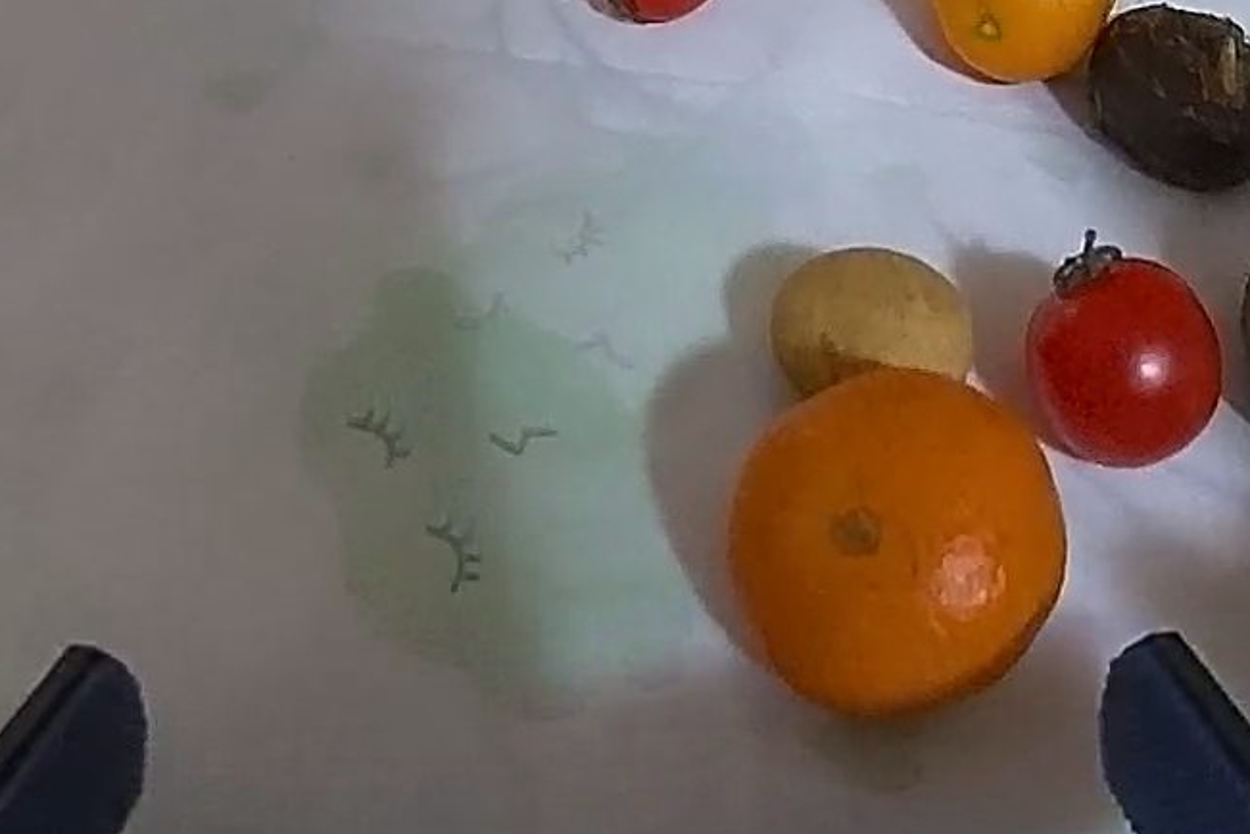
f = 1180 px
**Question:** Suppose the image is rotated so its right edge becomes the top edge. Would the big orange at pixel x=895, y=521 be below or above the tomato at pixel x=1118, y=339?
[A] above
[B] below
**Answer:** [B] below

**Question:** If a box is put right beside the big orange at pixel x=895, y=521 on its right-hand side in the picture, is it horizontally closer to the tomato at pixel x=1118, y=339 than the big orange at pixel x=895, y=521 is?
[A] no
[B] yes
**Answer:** [B] yes

